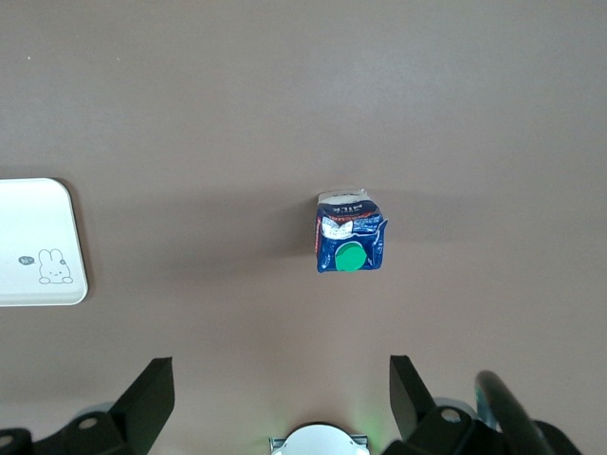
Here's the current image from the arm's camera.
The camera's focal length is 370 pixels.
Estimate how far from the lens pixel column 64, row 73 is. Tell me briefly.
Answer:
Maybe 54.7 centimeters.
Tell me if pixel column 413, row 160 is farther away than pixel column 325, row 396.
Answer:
No
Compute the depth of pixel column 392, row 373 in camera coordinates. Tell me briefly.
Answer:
It's about 15.1 centimeters away.
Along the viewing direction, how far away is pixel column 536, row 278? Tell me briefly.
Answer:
I'd estimate 59.9 centimeters.
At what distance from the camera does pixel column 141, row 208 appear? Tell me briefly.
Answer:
It's 59.7 centimeters away.
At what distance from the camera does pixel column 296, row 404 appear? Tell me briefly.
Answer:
68.5 centimeters.
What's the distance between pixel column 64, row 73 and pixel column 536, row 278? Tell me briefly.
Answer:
About 80.8 centimeters apart.
